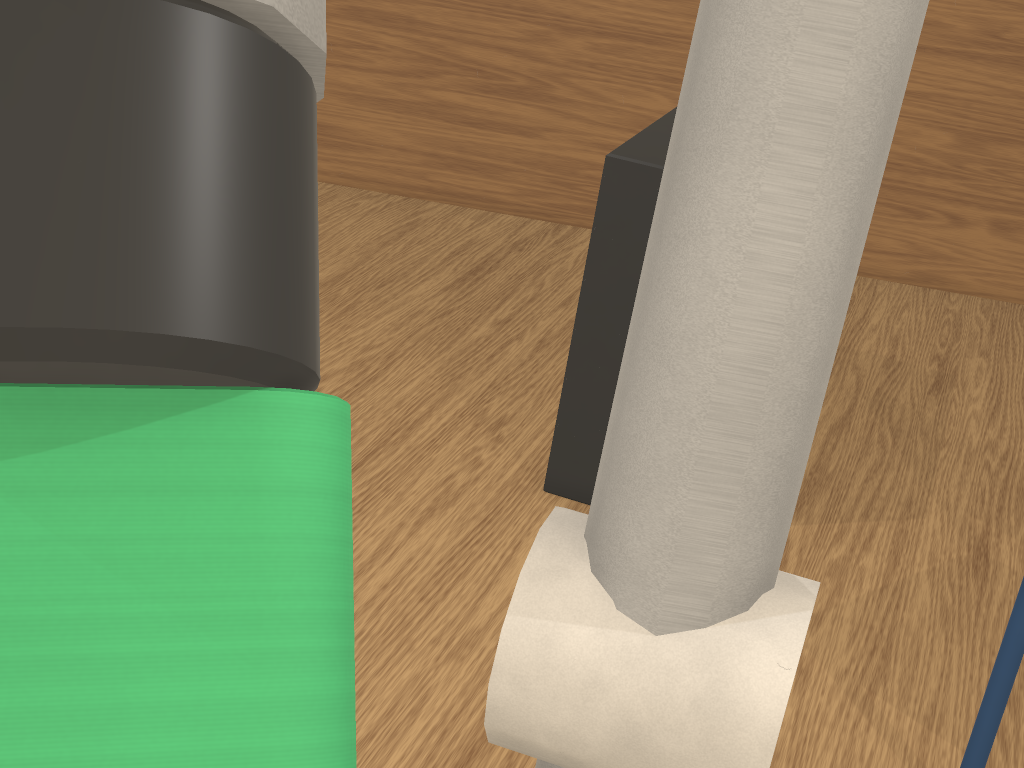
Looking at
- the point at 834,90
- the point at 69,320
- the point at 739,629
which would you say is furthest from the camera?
the point at 739,629

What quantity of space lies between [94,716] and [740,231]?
322 millimetres

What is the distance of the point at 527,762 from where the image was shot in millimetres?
1887

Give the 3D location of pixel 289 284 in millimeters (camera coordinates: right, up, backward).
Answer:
(-26, 12, -180)

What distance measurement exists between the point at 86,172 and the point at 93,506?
3.7 cm

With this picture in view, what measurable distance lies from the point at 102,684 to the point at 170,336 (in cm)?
3.9

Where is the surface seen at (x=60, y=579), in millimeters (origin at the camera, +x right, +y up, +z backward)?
(-50, -22, -169)

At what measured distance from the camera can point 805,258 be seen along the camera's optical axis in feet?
1.503

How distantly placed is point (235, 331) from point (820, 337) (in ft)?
1.076

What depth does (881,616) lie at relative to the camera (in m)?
2.368

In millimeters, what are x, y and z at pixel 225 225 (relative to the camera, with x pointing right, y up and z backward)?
(-32, 18, -171)

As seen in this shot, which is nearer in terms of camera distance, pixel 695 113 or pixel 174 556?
pixel 174 556

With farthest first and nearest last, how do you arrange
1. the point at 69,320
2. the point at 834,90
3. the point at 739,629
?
the point at 739,629
the point at 834,90
the point at 69,320

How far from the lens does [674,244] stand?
47.2 centimetres

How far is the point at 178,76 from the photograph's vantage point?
170 mm

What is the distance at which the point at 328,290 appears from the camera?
10.844 ft

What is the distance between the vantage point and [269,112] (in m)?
0.180

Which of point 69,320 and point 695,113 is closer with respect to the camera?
point 69,320

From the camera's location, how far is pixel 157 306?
16.3cm

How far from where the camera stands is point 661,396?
0.480 meters

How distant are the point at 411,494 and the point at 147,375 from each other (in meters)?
2.334

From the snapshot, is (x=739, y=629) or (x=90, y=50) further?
(x=739, y=629)

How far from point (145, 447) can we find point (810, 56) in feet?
1.021
